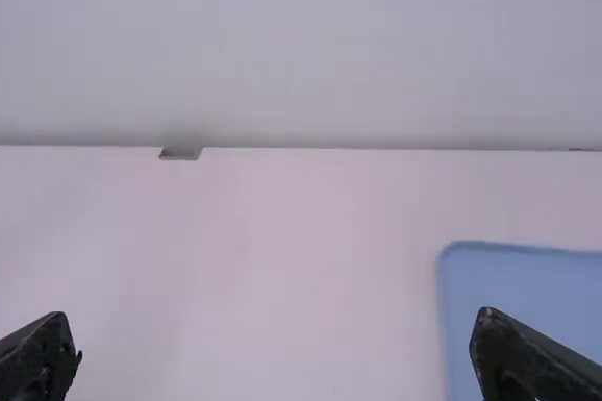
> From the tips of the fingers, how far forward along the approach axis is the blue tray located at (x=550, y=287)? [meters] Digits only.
0.254
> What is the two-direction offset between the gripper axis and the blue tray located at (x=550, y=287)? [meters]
0.283 right / 0.202 down
